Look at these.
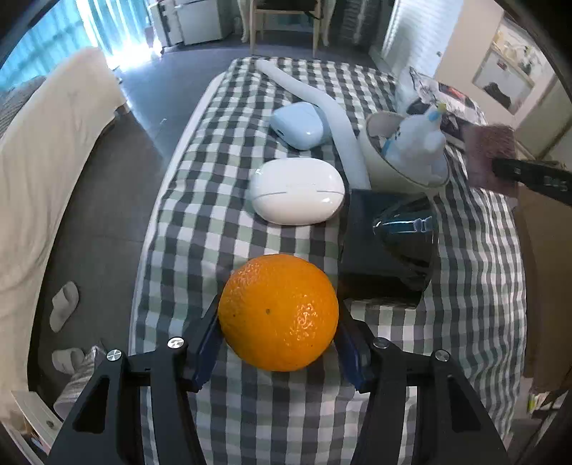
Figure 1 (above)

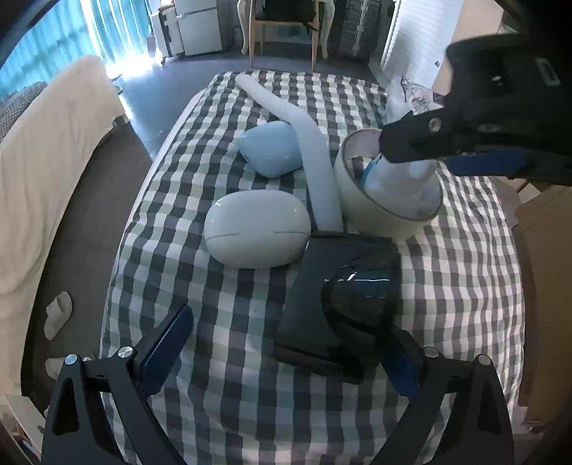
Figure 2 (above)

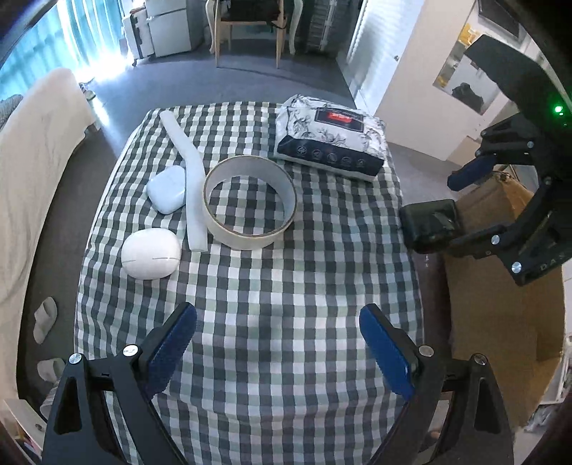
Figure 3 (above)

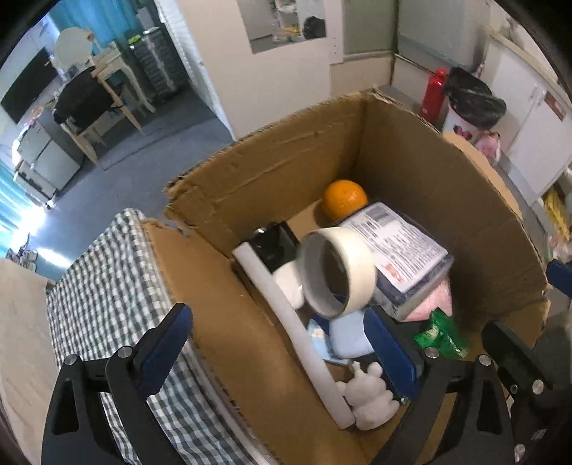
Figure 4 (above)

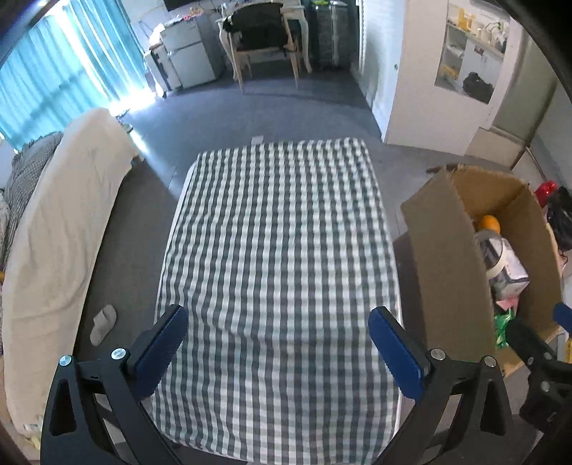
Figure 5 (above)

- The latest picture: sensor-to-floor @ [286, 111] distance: 50.3 inches
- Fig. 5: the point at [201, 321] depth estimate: 11.5 inches
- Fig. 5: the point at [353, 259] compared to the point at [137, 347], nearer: The point at [137, 347]
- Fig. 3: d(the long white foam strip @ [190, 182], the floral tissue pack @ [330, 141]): 5.6 inches
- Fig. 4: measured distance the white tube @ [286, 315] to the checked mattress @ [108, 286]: 10.6 inches
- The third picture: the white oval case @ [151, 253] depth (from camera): 6.4 inches
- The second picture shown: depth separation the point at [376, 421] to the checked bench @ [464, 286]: 1.2 inches
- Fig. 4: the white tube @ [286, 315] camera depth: 8.4 inches
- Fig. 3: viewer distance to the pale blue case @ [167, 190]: 7.6 inches
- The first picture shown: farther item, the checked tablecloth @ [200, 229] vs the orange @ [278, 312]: The checked tablecloth
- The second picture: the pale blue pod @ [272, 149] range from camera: 5.7 inches
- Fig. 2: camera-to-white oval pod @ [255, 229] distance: 4.4 inches
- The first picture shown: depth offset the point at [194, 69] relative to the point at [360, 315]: 38.8 inches
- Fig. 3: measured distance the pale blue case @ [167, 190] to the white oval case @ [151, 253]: 2.7 inches
